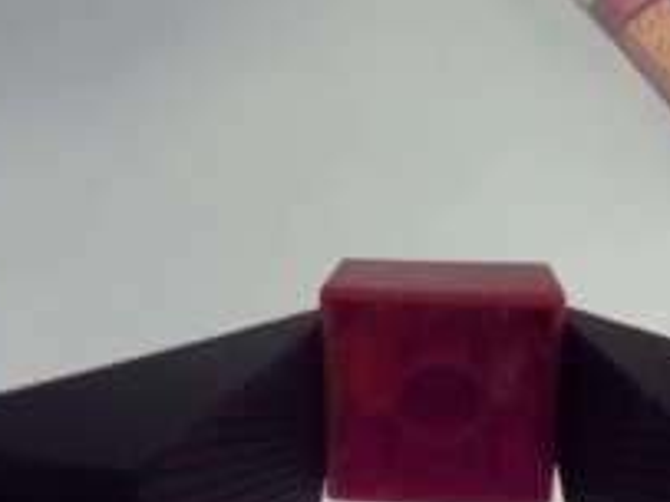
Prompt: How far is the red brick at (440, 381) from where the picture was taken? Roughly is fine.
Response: About 10 centimeters from the camera.

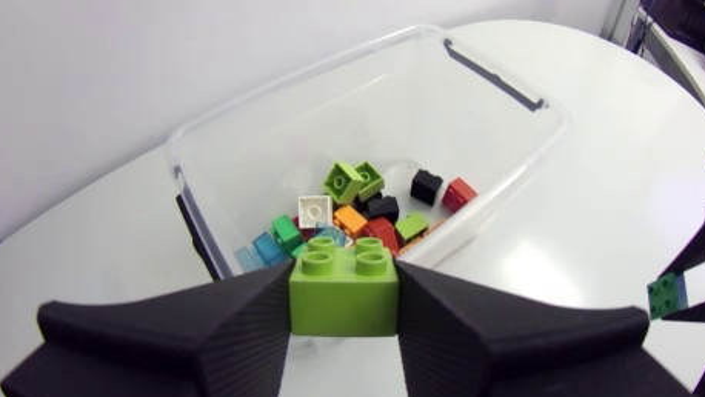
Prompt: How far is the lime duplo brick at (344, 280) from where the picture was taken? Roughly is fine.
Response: About 10 centimeters from the camera.

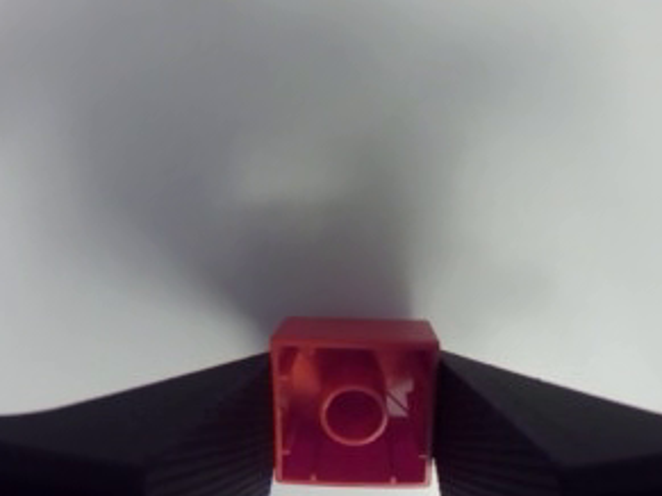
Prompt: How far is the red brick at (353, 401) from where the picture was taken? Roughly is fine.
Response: About 10 centimeters from the camera.

